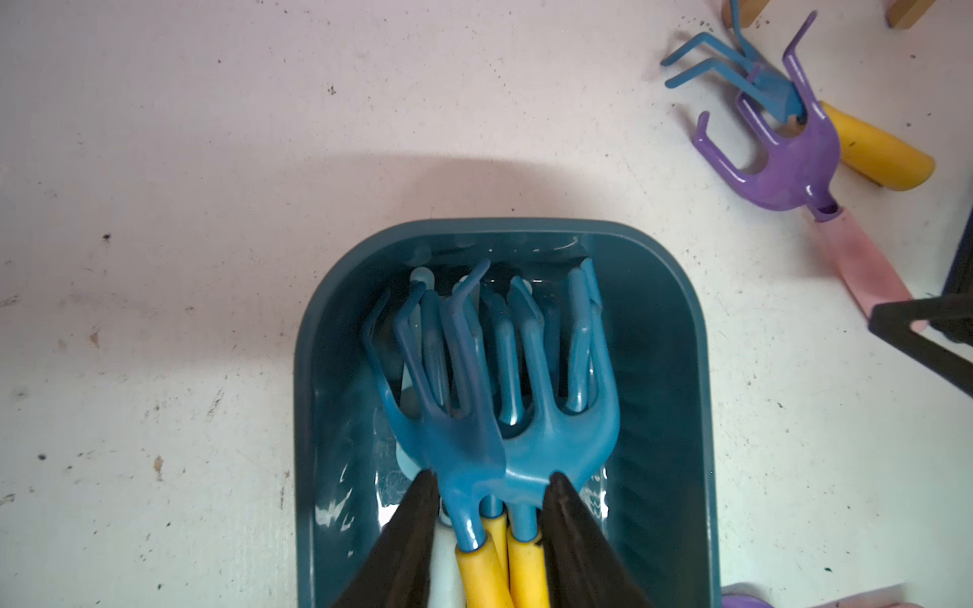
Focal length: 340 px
Which way should the end effector shift to line up with the pink handle at (873, 281), left or right? Answer: right
What's the approach-axis offset to the pink handle at (873, 281) from the fingertips? (Unit: metres) Answer: 0.148
